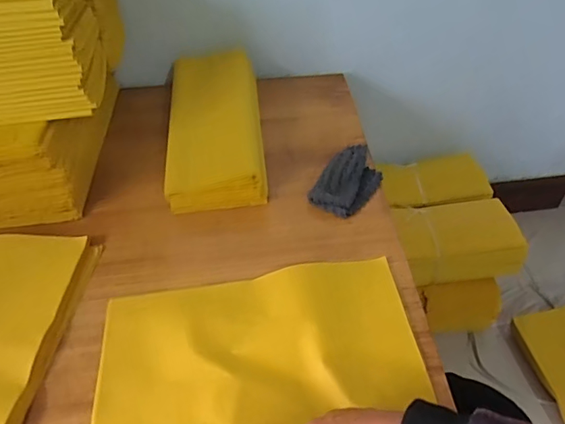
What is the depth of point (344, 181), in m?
0.627
